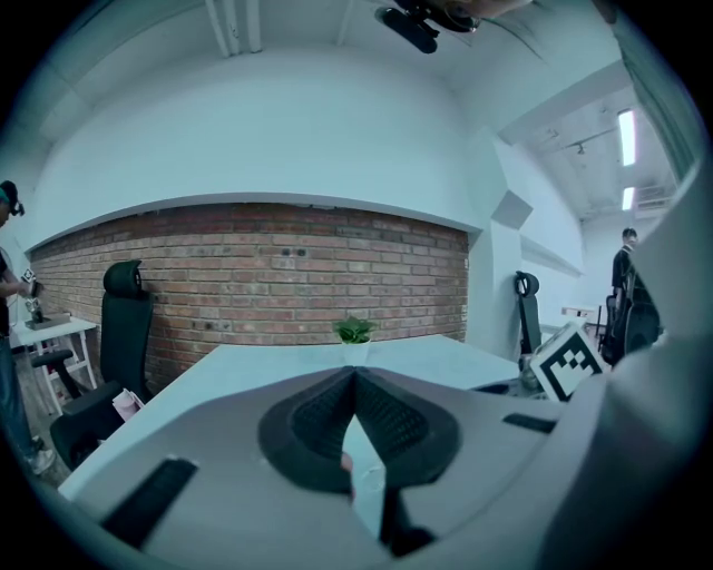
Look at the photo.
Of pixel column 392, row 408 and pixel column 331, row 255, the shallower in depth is pixel column 392, row 408.
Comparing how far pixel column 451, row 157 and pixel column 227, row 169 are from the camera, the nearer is pixel column 227, row 169.
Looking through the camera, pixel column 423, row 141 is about 77.4 cm away.
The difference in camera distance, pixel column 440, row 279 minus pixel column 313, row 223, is 19.3 cm.
